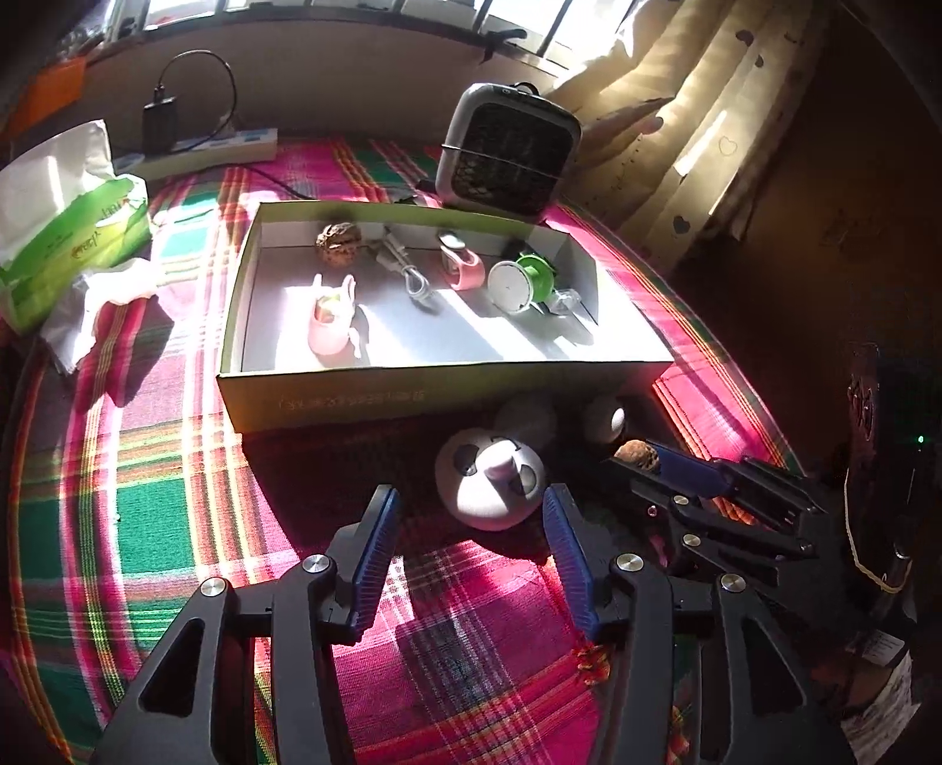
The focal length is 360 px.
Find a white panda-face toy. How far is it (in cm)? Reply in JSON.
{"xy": [490, 485], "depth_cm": 13.3}
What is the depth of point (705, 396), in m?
0.264
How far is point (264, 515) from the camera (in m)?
0.113
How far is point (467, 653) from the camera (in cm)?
10.7
